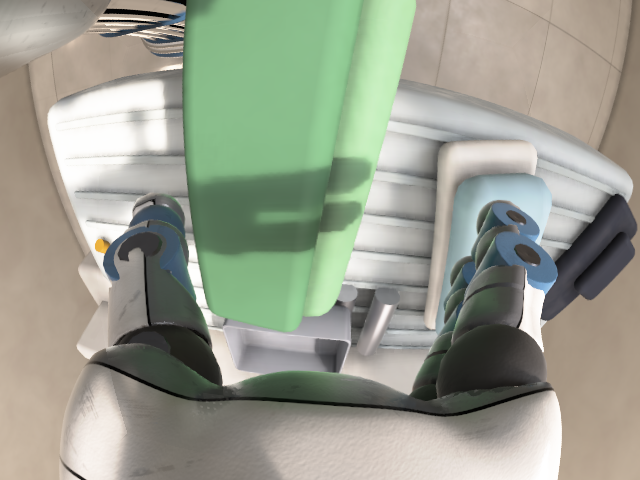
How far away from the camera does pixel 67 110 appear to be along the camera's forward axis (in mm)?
247

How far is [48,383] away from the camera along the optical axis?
1.092m

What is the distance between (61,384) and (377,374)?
2.191m

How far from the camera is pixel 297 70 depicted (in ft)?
0.372

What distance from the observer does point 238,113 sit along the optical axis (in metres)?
0.129

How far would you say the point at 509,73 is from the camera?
0.808 m

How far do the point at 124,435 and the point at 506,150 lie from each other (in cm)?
31.9

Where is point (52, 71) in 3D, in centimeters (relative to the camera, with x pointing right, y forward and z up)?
(-135.9, 79.9, 85.6)

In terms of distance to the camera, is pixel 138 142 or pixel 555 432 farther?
pixel 138 142

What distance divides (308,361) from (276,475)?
437mm

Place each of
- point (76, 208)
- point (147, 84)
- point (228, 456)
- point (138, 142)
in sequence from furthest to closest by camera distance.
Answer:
point (76, 208)
point (138, 142)
point (147, 84)
point (228, 456)

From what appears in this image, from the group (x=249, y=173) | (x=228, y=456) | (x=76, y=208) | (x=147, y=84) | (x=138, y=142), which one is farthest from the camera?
(x=76, y=208)

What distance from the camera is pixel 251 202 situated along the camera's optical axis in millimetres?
161

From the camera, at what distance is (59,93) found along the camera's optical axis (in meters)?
0.881

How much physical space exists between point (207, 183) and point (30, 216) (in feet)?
6.047

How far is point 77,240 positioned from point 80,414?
7.268 feet

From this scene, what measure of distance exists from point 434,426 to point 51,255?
2106 mm

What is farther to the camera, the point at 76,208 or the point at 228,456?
the point at 76,208

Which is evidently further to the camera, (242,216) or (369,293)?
(369,293)

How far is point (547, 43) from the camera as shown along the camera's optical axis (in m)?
0.686

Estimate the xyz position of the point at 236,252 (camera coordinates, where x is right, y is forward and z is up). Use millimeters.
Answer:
(-56, 187, -8)

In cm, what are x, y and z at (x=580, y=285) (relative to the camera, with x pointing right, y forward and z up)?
(41.1, 31.3, -7.2)

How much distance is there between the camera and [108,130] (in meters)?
0.266
